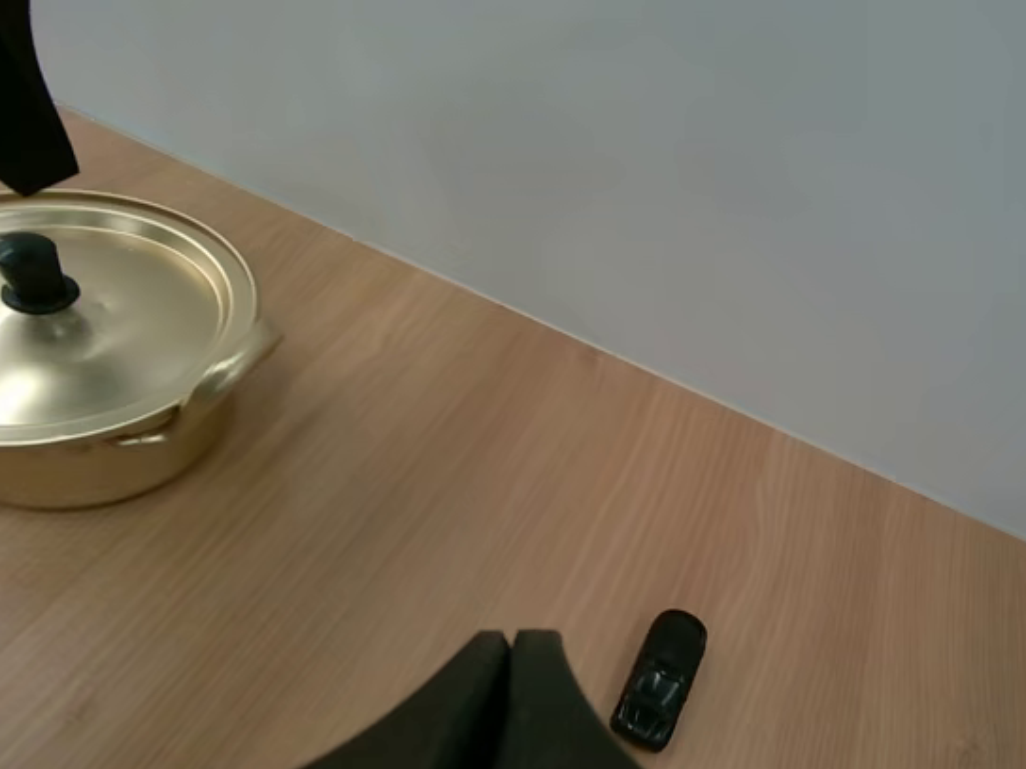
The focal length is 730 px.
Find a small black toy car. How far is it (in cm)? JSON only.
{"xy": [659, 702], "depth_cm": 32.2}
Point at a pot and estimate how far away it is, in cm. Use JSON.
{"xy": [85, 368], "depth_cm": 29.4}
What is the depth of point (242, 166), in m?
0.494
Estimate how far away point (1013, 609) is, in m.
0.426
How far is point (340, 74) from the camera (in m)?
0.419
